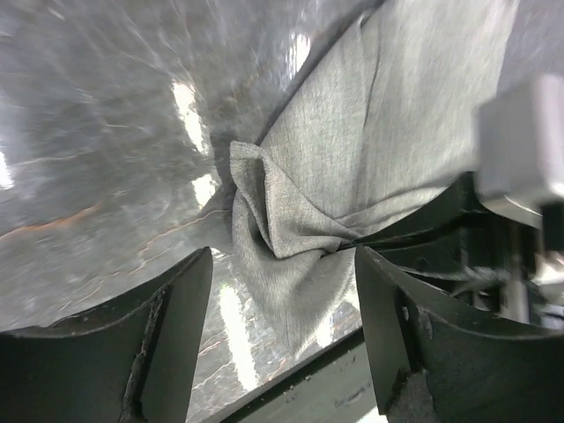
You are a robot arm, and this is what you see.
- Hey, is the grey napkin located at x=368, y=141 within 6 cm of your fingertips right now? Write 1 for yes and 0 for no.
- 0
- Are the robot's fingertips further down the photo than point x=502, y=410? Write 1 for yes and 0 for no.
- 0
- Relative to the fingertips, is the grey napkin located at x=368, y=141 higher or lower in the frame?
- higher
